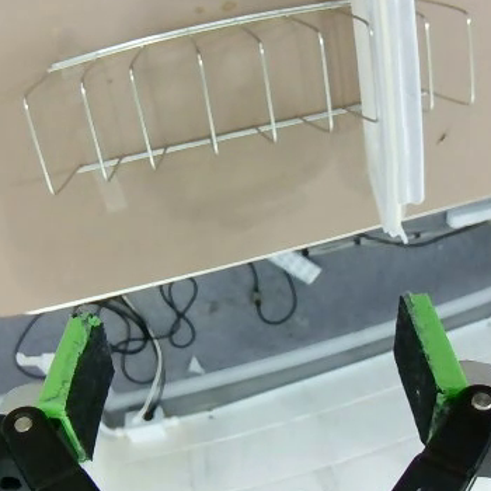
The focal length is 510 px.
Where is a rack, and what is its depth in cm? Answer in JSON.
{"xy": [321, 121], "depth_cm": 43.2}
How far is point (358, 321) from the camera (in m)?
1.75
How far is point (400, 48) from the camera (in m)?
0.28
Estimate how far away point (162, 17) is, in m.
0.38
